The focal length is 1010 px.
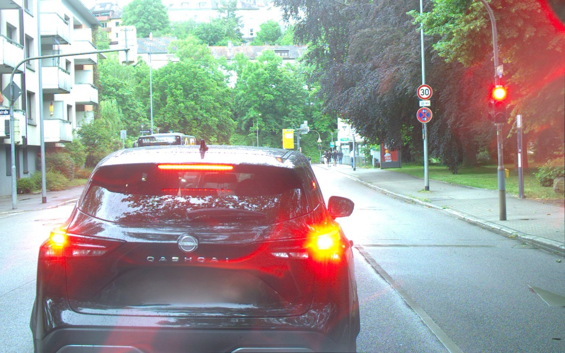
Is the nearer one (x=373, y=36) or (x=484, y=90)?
(x=373, y=36)

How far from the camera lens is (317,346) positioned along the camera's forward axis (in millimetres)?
5082

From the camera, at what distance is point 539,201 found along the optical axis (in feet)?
96.3

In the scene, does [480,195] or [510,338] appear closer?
[510,338]

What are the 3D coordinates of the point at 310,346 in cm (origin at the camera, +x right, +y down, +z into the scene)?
(15, 88, 515)

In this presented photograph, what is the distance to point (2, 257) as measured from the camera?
1646 centimetres

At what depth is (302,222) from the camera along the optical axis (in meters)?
5.14

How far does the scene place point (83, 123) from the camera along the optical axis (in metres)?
64.5

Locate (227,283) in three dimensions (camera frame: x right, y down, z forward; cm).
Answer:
(-27, 56, 514)

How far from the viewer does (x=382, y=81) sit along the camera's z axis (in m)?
54.1

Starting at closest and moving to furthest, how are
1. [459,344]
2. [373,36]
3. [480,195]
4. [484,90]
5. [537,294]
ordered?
[459,344] < [537,294] < [480,195] < [373,36] < [484,90]

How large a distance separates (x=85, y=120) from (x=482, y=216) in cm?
4639

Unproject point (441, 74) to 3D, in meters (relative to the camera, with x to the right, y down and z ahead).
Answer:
(7.51, -4.57, 46.95)

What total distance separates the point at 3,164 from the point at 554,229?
28802mm

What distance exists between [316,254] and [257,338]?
0.52 meters

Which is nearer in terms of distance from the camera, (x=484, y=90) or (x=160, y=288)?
(x=160, y=288)

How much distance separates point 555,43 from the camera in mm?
32858

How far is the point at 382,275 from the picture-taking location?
13470mm

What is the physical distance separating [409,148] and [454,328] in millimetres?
60878

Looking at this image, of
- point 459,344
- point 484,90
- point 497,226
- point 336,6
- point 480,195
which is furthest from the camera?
point 336,6

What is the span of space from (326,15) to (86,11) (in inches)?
653

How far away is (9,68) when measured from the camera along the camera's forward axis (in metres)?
41.9

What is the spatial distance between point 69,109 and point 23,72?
11507 mm
